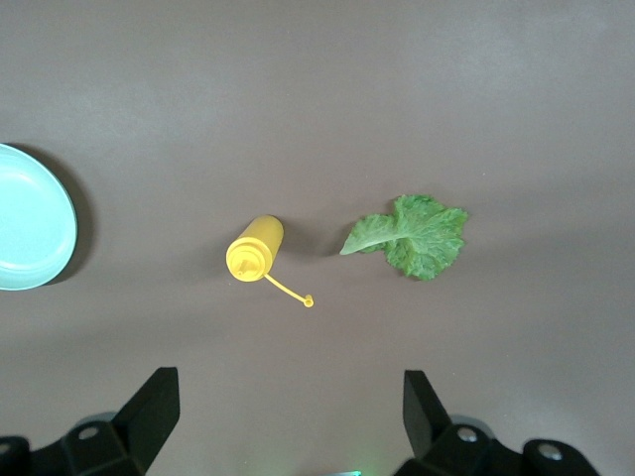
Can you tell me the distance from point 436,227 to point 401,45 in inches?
9.20

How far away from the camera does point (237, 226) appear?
1.728ft

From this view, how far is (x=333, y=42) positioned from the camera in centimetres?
46.9

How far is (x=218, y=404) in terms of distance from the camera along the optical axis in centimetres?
59.9

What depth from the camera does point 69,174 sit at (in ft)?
1.661

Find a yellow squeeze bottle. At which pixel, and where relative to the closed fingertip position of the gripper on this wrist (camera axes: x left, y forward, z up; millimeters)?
[256,249], offset (52, 221, 50)

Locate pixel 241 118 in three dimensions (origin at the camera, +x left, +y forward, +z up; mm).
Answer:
(100, 491, 155)

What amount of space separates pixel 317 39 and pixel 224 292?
1.175 feet

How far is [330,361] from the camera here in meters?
0.582

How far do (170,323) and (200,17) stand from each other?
1.357 feet

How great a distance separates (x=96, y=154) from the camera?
0.500m

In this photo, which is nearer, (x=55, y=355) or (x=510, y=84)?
(x=510, y=84)

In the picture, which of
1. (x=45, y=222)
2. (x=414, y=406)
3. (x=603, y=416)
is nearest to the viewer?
(x=414, y=406)

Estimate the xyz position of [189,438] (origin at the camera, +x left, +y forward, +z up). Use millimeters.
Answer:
(211, 615, -322)

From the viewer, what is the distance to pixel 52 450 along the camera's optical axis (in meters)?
0.106

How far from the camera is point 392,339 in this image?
1.881 feet

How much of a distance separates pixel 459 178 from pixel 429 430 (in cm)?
45.0

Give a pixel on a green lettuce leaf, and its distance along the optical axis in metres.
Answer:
[412,233], 0.508 metres

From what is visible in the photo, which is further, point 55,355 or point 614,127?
point 55,355
